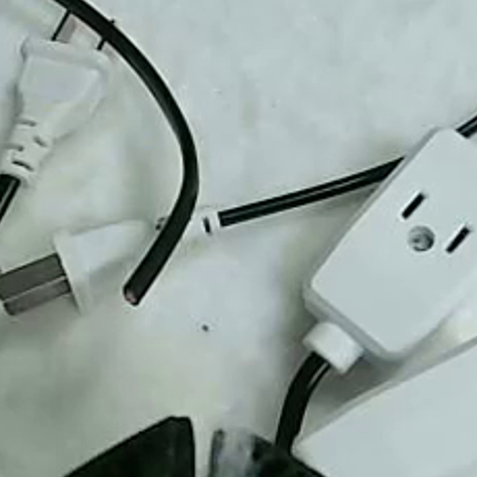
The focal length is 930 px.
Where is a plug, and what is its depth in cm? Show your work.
Pixel: (430, 233)
Edge pixels: (358, 212), (464, 296)
Size in the image = √((464 - 358)² + (296 - 212)²) = 135 px
True size ≈ 2.9 cm
Distance from the camera = focal length · true size / size in the image = 930 · 2.9 / 135 = 20.0 cm
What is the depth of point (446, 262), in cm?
20.1
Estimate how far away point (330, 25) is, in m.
0.25
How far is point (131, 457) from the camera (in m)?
0.13
